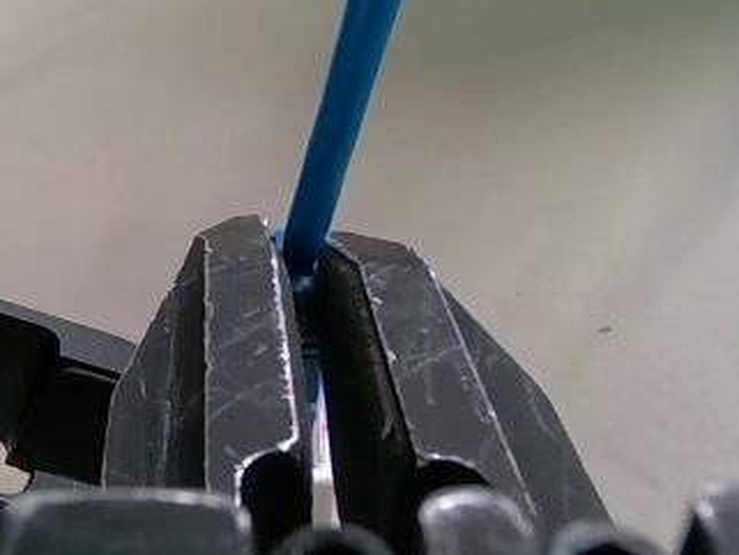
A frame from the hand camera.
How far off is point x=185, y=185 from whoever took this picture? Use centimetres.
About 18.5 centimetres
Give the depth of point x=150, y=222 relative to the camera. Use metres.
About 0.182 metres
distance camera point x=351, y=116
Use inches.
About 3.4 inches
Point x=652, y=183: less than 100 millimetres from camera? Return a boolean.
False
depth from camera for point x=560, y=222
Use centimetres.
About 16.9 centimetres
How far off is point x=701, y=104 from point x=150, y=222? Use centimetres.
About 10.7 centimetres
